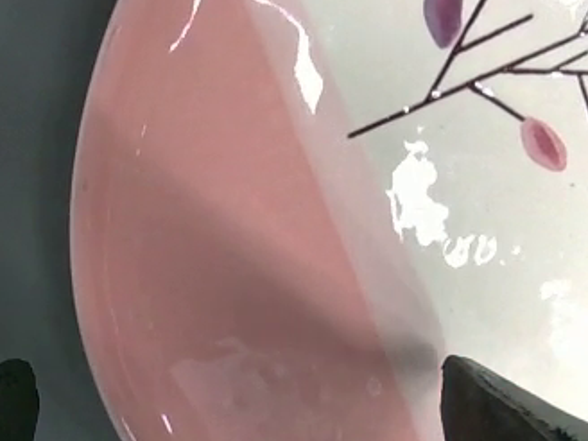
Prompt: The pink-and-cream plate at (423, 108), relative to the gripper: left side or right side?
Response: Right.

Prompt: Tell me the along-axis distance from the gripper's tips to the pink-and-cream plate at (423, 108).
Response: 2.9 cm.

